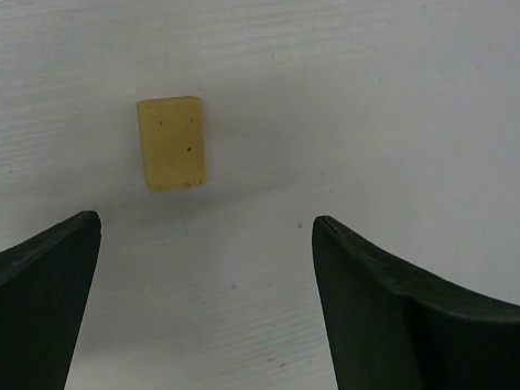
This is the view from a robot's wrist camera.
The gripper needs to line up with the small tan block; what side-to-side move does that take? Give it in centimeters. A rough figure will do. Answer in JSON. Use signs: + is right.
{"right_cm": -1}
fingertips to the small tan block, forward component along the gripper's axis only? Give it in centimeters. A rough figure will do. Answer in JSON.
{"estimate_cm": 3}
